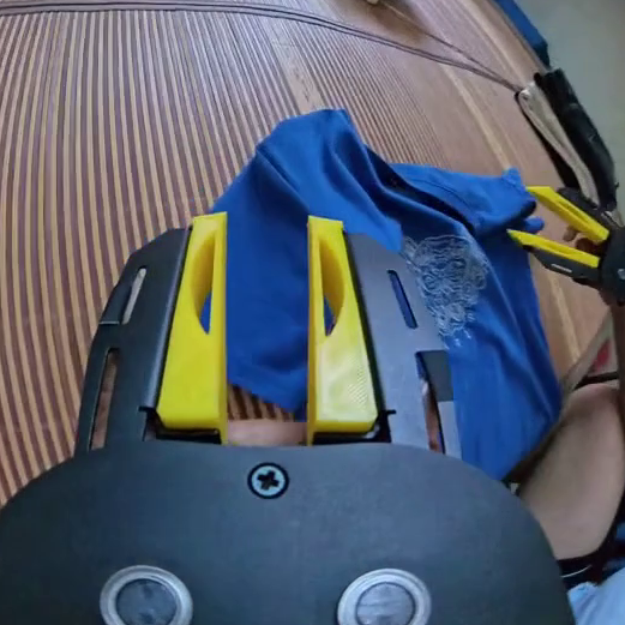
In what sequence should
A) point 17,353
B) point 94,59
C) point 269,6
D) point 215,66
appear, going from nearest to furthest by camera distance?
point 17,353 → point 94,59 → point 215,66 → point 269,6

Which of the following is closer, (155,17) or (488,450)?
(155,17)

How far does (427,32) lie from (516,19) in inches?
47.09

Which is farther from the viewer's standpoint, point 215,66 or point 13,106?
point 215,66

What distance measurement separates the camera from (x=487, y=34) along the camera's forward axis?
106.2 centimetres

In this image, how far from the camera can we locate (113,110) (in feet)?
0.981

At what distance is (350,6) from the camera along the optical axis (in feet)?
2.002

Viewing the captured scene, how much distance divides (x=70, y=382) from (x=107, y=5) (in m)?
0.543

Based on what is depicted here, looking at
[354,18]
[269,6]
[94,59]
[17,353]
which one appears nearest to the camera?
[17,353]

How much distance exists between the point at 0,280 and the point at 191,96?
0.318 meters

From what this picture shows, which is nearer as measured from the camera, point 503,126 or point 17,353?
point 17,353

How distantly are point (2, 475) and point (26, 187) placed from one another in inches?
11.24

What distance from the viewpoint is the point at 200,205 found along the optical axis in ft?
1.100

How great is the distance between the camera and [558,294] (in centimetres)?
71.4

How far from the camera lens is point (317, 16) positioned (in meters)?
0.521

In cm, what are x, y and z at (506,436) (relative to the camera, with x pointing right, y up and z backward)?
(33.0, -22.5, -52.7)

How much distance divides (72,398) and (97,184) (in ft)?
0.711

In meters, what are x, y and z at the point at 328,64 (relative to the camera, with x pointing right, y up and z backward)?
(0.043, 0.431, -0.491)

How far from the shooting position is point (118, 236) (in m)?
0.291

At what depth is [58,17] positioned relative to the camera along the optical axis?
263 mm

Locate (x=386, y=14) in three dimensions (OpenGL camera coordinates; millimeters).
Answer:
(246, 790, -684)

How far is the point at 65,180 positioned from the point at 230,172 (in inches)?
7.49

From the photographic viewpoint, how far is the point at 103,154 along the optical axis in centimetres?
29.0
